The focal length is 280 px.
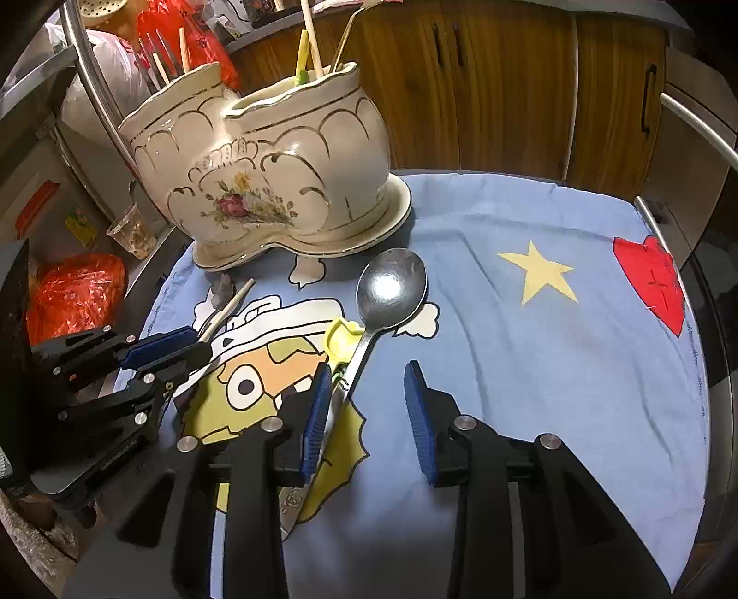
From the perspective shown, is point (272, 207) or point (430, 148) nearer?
point (272, 207)

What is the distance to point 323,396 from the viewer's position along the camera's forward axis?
9.8cm

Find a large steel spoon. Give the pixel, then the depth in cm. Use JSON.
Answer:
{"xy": [392, 286], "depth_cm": 15.6}

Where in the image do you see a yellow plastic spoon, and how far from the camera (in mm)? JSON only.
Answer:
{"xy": [342, 339], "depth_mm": 156}

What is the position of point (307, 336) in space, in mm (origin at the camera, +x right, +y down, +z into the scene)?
(-34, 20, 166)

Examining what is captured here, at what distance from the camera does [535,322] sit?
0.436 feet

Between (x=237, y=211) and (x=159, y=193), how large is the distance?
5.7 cm

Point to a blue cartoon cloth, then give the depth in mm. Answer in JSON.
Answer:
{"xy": [531, 346], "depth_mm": 127}

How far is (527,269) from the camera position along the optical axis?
0.491ft

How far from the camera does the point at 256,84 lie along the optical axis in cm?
78.1

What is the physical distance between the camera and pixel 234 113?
108 mm

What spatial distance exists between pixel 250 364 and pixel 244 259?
0.076 meters

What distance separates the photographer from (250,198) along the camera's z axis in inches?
5.90

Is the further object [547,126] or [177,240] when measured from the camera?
[547,126]

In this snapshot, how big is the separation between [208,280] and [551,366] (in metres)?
0.256

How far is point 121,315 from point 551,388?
524 millimetres

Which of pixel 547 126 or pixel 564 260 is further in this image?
pixel 547 126

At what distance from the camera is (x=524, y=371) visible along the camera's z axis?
4.79 inches

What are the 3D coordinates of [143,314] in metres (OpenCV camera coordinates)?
(-0.376, 0.020, 0.373)

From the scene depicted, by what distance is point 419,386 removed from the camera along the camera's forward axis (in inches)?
3.96
